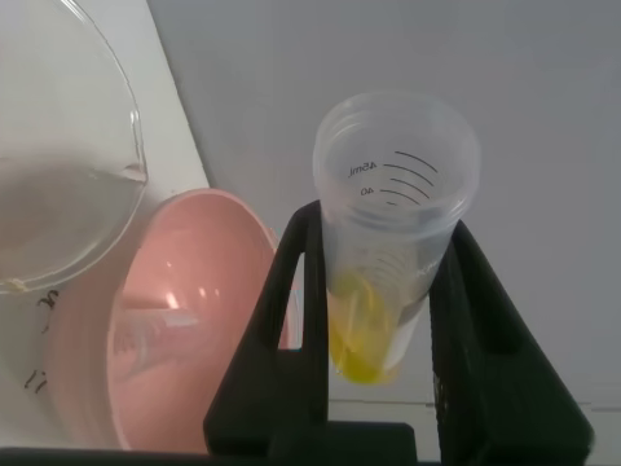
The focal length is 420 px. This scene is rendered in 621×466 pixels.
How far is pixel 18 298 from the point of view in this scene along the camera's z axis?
199mm

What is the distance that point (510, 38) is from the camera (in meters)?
0.239

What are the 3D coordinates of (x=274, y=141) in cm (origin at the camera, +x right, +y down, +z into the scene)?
(-2.6, -6.7, 31.3)

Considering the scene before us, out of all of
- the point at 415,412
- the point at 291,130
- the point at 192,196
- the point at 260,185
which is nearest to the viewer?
the point at 192,196

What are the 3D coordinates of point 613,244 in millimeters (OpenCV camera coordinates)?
(205, 7, 268)

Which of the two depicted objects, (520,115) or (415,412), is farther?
(415,412)

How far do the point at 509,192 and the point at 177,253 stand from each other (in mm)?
217

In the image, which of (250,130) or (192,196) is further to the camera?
(250,130)

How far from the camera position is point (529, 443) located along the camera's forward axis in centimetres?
6.1

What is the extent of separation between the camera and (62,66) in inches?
5.12

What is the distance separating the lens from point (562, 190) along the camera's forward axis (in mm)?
265

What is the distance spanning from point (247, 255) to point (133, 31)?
0.164 m

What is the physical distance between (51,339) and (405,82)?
238 millimetres

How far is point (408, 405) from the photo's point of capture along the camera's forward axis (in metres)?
0.385

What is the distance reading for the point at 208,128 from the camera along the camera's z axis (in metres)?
0.324

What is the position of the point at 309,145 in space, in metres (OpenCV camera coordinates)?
(0.000, -0.063, 0.306)

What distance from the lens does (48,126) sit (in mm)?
143

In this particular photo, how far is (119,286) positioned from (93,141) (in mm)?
53

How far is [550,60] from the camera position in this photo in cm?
23.7

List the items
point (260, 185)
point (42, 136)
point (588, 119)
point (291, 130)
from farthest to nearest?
point (260, 185) → point (291, 130) → point (588, 119) → point (42, 136)

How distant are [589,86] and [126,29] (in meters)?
0.288

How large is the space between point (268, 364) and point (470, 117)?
238 mm

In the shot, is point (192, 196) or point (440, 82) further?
point (440, 82)
